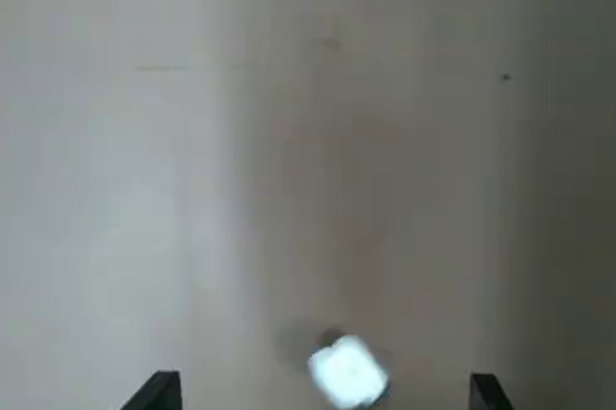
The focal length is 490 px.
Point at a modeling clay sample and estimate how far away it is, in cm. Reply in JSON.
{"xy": [349, 374], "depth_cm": 29.6}
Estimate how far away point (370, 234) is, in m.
0.290
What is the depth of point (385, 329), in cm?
30.7
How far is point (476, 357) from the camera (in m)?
0.315
